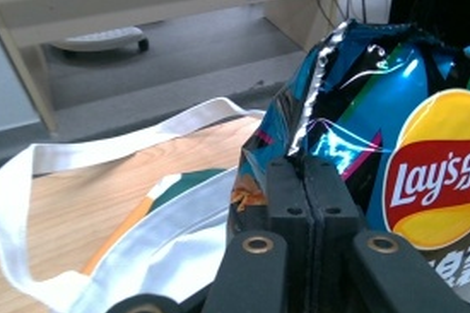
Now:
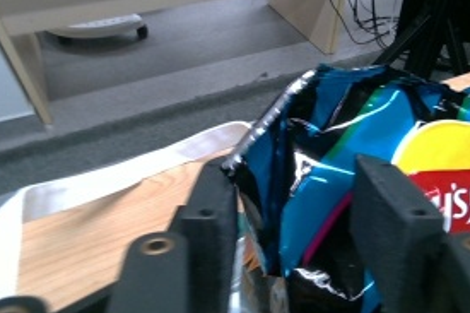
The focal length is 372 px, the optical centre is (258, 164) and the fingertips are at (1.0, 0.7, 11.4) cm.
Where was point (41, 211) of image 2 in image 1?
[50, 167]
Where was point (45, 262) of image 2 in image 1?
[51, 216]
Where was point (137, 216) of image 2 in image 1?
[131, 180]
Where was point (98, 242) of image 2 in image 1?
[96, 200]
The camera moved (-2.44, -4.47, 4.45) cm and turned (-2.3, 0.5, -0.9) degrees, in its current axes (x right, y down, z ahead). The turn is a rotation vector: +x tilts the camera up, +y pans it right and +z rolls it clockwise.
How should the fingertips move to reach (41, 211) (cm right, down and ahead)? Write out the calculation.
In image 1: (50, 167)
Lens distortion: small
With the camera's turn undone = (50, 167) rotated by (2.3, -0.5, 0.9) degrees = (46, 149)
Parallax in y = 149 - 211 = -62 px
Pixels from centre = 149 - 164 = -15 px
Depth = (focal length * move down - pixels from centre * move ahead) / parallax = (372 * (-4.47) - (-15) * 4.45) / (-62) = (-1662.84 - (-66.75)) / (-62) = -1596.09 / (-62) = 25.7 cm
Right of the camera = (x - centre x) * depth / focal length = (41 - 258) * 25.7 / 372 = -15.0 cm
Down from the camera = (y - centre y) * depth / focal length = (211 - 164) * 25.7 / 372 = 3.2 cm
Offset = (right, down, depth) - fingertips = (-15.0, 3.2, 25.7) - (1.0, 0.7, 11.4) = (-16.0, 2.5, 14.3) cm
If I closed now, would that point be between the fingertips? no
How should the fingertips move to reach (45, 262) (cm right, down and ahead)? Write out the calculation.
In image 1: (51, 216)
Lens distortion: small
With the camera's turn undone = (51, 216) rotated by (2.3, -0.5, 0.9) degrees = (47, 198)
Parallax in y = 198 - 262 = -64 px
Pixels from centre = 198 - 164 = 34 px
Depth = (focal length * move down - pixels from centre * move ahead) / parallax = (372 * (-4.47) - 34 * 4.45) / (-64) = (-1662.84 - 151.3) / (-64) = -1814.14 / (-64) = 28.3 cm
Right of the camera: about -16.4 cm
Down from the camera: about 7.5 cm
Offset = (right, down, depth) - fingertips = (-16.4, 7.5, 28.3) - (1.0, 0.7, 11.4) = (-17.4, 6.8, 16.9) cm
If I closed now, would that point be between the fingertips? no
